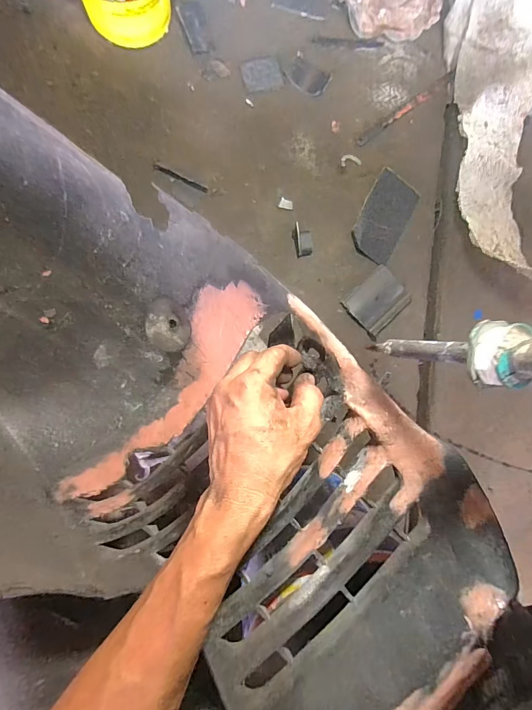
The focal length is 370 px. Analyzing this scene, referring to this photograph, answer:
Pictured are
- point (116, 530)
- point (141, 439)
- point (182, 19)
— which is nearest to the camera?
point (116, 530)

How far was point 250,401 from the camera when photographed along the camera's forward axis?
0.259 meters

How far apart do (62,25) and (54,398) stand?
0.463 meters

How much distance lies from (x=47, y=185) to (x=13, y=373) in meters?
0.223

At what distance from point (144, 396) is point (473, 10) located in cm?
69.0

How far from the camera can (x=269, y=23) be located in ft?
1.597

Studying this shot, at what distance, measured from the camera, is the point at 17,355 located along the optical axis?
1.463 ft

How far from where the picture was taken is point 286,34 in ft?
1.603

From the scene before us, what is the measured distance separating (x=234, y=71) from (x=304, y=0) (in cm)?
13.5

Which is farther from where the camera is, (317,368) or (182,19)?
(182,19)

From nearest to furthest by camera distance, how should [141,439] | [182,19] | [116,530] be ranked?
[116,530] < [141,439] < [182,19]

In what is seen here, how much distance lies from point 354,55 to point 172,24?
0.809 feet

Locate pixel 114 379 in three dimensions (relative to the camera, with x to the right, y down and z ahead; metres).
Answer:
(-0.179, 0.029, 0.437)

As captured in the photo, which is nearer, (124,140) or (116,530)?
(116,530)

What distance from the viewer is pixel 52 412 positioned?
0.427 meters

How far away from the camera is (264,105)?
48.7 centimetres

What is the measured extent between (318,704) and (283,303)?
0.907 feet

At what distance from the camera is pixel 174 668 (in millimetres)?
214

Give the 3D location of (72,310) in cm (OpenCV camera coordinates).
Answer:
(-24.0, -5.5, 45.6)

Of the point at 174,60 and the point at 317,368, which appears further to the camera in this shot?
the point at 174,60

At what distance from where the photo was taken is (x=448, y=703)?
20.7cm

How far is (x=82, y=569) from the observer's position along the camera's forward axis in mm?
297

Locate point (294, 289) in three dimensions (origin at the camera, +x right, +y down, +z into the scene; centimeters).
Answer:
(3.8, -8.9, 49.7)
